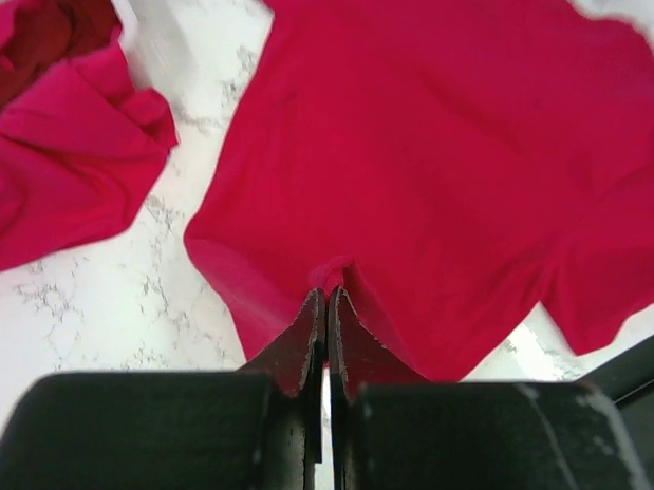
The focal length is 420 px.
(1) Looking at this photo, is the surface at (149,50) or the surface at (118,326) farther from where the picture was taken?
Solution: surface at (149,50)
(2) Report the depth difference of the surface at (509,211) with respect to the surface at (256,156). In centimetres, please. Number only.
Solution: -6.0
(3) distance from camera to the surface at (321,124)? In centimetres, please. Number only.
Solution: 43.8
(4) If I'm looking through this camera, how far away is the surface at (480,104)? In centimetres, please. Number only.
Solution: 41.4
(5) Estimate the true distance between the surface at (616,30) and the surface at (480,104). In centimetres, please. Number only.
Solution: 15.6
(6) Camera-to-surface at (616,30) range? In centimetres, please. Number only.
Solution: 41.0
